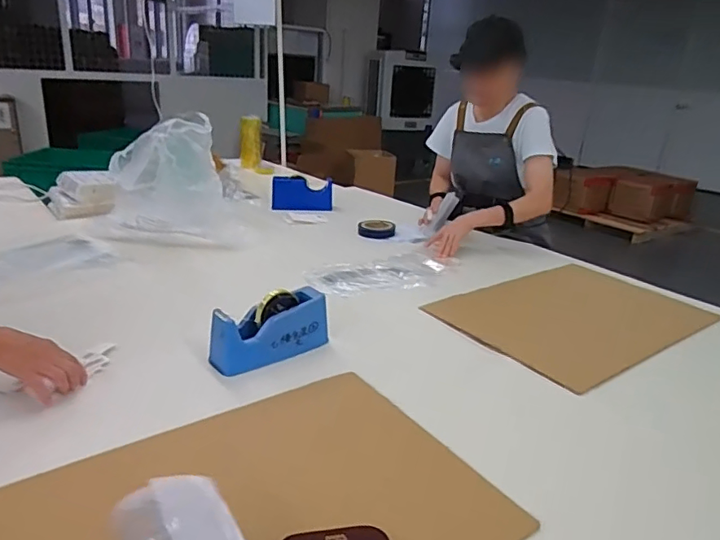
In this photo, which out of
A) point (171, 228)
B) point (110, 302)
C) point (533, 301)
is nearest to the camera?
point (110, 302)

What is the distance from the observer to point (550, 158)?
1.423 m

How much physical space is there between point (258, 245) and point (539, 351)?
733 millimetres

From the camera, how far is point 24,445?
0.684 metres

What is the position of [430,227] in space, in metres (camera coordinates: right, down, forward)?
(0.196, -0.119, 1.514)

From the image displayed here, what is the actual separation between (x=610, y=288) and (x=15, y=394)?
1.164 m

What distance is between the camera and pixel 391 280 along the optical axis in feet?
3.965

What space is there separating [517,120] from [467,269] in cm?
44.4

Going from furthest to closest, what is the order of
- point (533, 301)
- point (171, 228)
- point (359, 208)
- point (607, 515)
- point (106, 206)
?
point (359, 208), point (106, 206), point (171, 228), point (533, 301), point (607, 515)

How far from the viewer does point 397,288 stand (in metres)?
1.170

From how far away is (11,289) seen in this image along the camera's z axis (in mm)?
1078

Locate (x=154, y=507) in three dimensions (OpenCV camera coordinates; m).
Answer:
(-0.189, 0.218, 0.500)

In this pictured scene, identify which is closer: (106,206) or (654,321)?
(654,321)

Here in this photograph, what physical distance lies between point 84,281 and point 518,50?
1.162 metres

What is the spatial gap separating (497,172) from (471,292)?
1.507 ft

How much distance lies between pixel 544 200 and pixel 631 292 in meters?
0.336

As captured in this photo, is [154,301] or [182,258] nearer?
[154,301]

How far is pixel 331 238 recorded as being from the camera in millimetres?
1462

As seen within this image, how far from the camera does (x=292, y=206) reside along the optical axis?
1710 mm

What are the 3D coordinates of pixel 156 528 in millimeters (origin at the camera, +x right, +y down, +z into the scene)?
(-178, 226, 477)

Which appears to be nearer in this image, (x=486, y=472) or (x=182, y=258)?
(x=486, y=472)

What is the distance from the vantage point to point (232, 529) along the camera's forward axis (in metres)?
0.488

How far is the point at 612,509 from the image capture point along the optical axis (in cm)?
63.8
